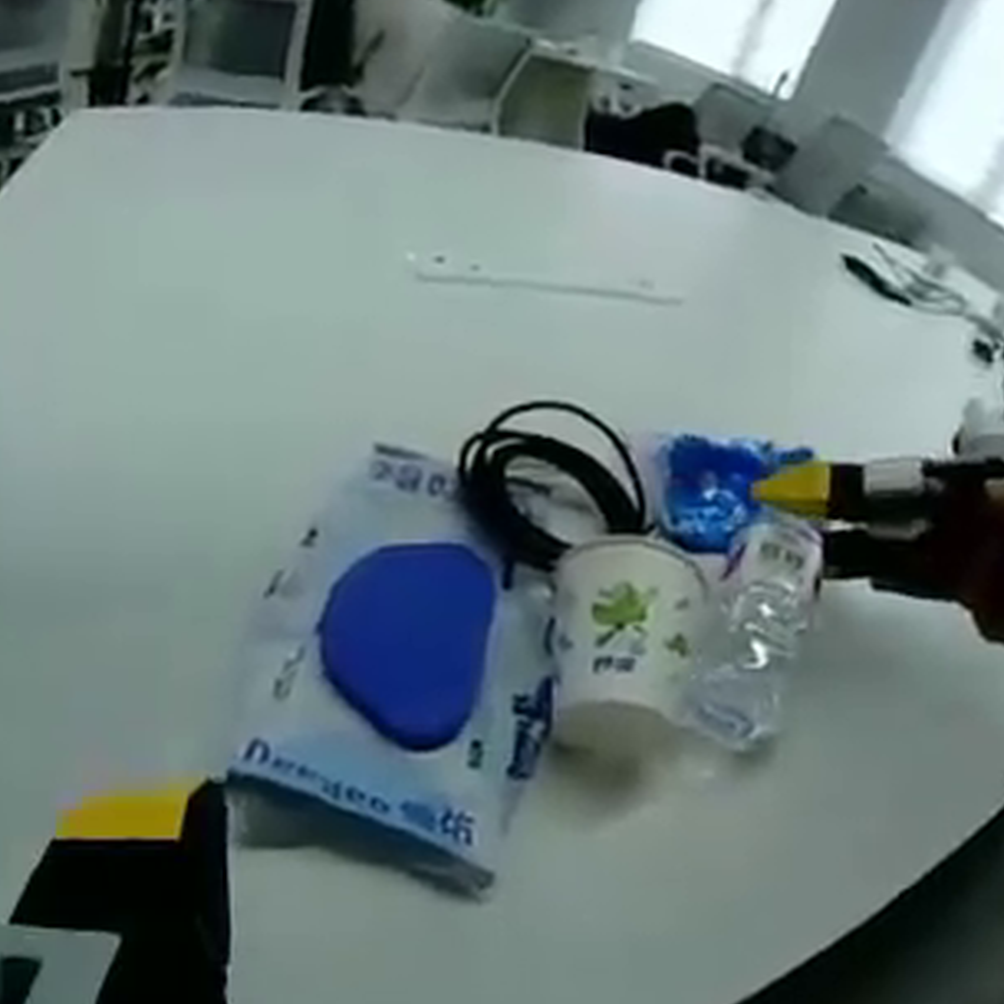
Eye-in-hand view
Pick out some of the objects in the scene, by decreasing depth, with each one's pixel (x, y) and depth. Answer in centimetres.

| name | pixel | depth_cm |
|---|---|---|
| office chair | [729, 116] | 278.8 |
| office chair | [870, 209] | 228.4 |
| office chair | [841, 153] | 206.0 |
| office chair | [465, 80] | 200.1 |
| blue plastic wrapper | [706, 478] | 43.5 |
| coiled black cable | [485, 462] | 36.7 |
| clear plastic bottle | [768, 587] | 33.5 |
| blue oval object | [403, 633] | 29.2 |
| white paper cup | [630, 613] | 28.4 |
| blue white plastic package | [307, 768] | 22.5 |

